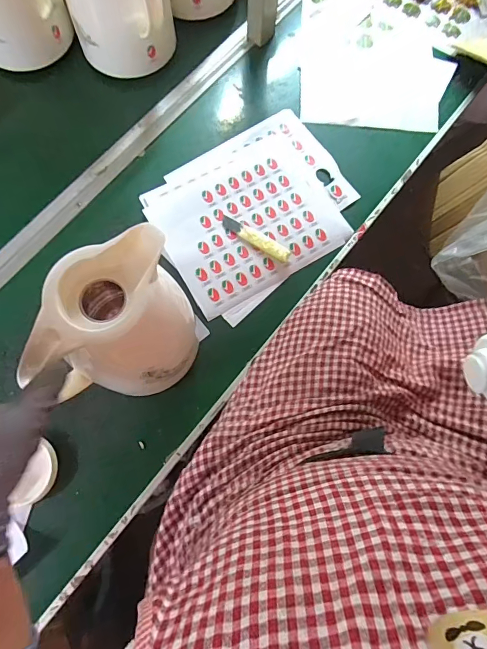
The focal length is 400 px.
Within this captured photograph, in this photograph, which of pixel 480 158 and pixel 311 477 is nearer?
pixel 311 477

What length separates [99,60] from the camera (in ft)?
1.98

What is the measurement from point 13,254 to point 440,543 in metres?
0.57

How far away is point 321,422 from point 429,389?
0.16 m

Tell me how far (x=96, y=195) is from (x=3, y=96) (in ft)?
0.90

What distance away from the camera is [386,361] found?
1.604 feet

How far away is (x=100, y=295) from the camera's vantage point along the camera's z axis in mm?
390

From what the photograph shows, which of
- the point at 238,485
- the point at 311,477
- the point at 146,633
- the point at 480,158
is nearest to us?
the point at 146,633

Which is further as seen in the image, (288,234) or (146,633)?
(288,234)

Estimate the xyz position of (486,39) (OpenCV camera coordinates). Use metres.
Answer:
(0.406, -0.477, 0.662)

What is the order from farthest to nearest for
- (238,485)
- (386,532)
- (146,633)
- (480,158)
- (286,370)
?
1. (480,158)
2. (286,370)
3. (238,485)
4. (386,532)
5. (146,633)

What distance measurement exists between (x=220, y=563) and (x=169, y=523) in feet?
0.67

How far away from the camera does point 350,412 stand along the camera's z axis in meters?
0.44

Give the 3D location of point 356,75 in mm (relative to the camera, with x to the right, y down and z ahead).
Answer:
(203, -446, 709)

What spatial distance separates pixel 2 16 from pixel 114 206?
0.31m

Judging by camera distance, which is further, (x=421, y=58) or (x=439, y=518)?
(x=421, y=58)

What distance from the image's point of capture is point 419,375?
0.50 metres

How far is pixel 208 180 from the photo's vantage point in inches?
22.72

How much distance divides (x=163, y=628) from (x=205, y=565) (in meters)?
0.04

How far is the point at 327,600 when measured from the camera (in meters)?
0.21

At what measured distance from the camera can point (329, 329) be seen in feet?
1.58

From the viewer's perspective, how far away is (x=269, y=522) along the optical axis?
27.5 cm

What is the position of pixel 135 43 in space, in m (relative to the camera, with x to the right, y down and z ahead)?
(-0.158, -0.410, 0.578)
